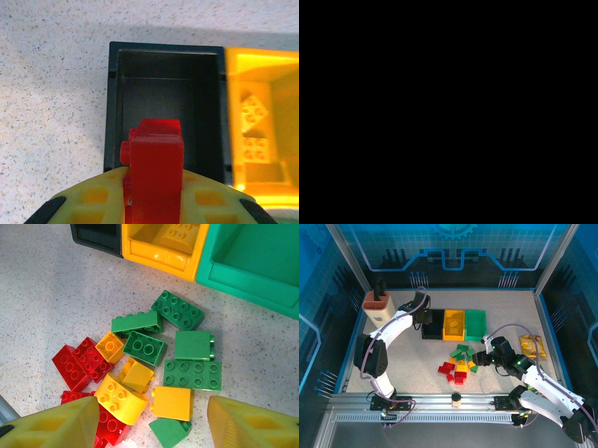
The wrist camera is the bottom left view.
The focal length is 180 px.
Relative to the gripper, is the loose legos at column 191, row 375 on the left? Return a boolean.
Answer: False
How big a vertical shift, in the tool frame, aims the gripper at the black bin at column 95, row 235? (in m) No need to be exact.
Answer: Should be 0.09 meters up.
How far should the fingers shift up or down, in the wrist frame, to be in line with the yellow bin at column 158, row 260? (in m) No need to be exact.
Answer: It's 0.06 meters up.
